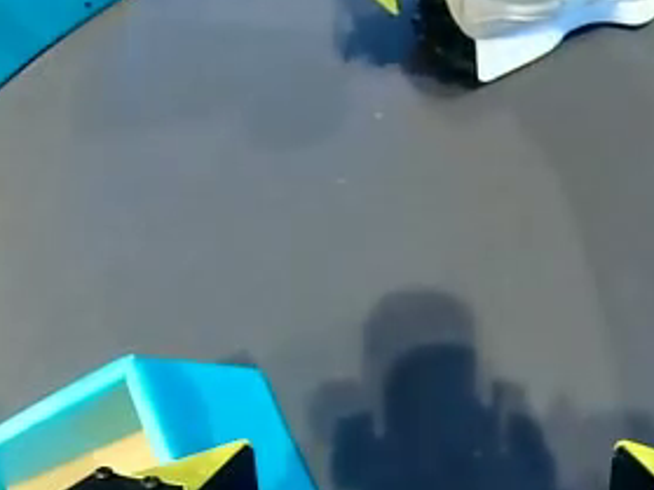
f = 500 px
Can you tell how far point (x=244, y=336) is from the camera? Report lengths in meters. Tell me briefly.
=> Point (x=244, y=336) is at a depth of 0.327 meters.
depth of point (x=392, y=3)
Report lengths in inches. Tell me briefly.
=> Seen from the camera, point (x=392, y=3) lies at a depth of 11.3 inches.
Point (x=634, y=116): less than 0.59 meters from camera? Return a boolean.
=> true
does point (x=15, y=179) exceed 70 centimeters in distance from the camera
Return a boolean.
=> false
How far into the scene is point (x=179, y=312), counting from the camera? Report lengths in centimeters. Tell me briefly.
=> Point (x=179, y=312) sits 34.2 centimeters from the camera.
